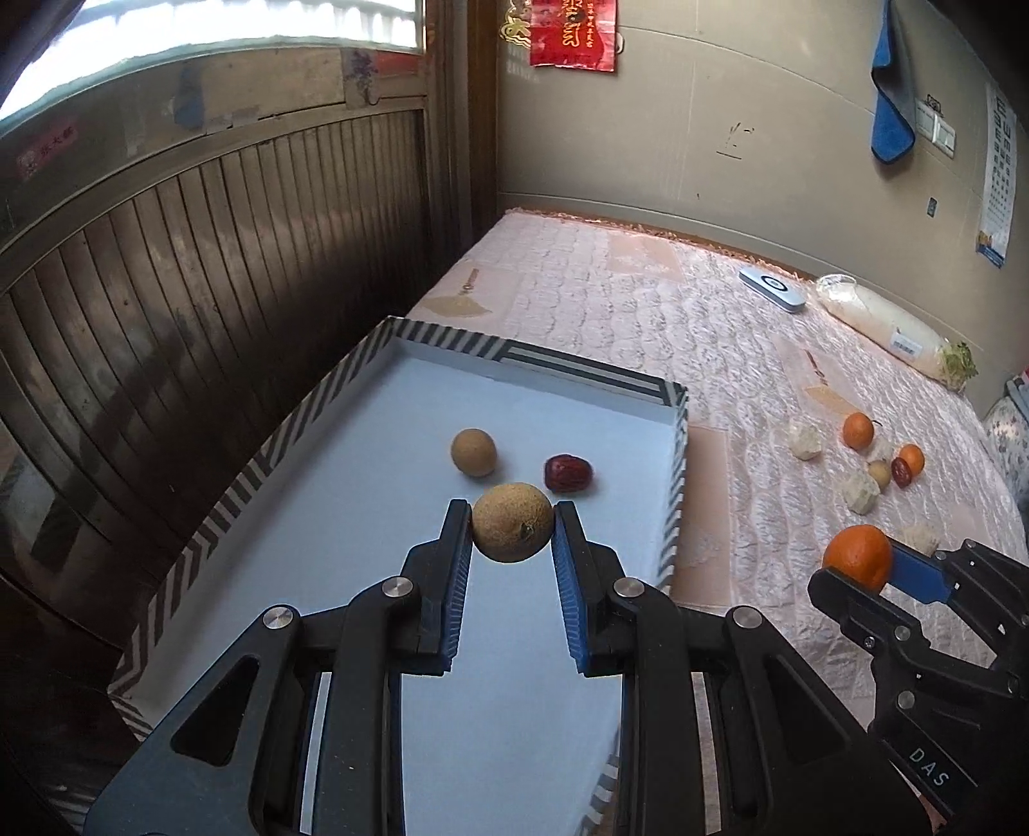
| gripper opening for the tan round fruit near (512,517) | 2.4 centimetres |
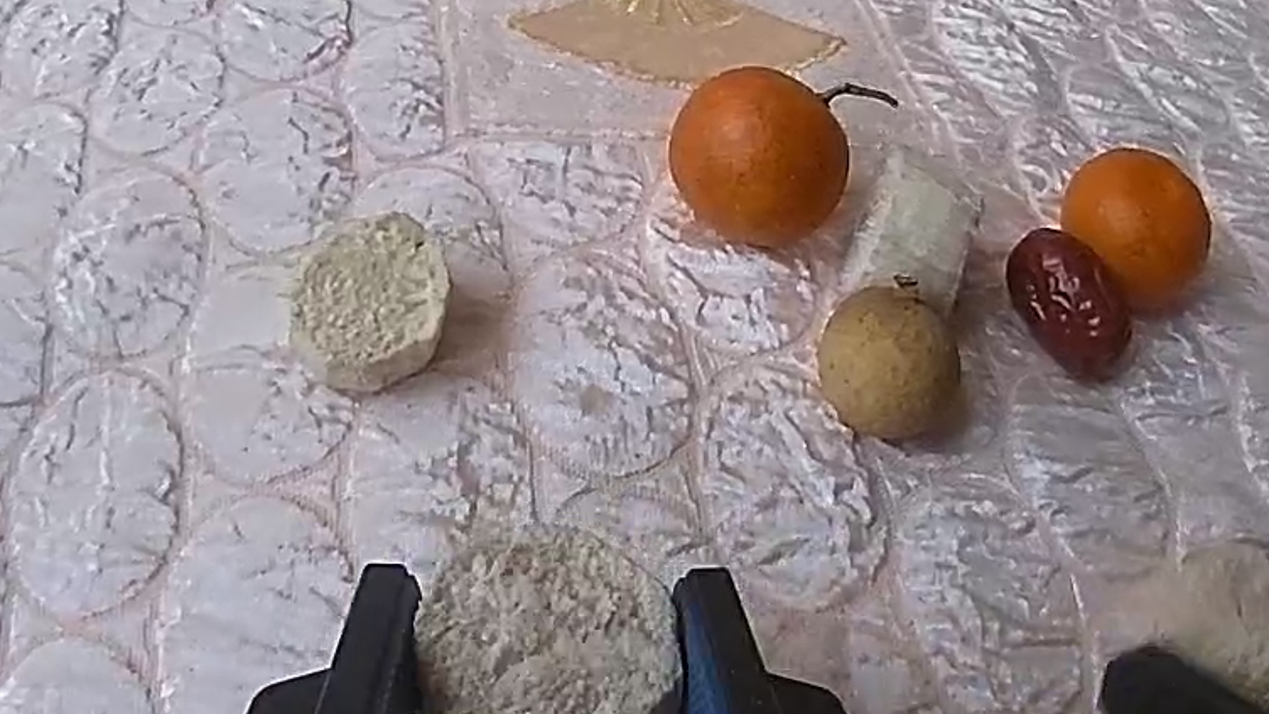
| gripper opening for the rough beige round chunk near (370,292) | 2.5 centimetres |
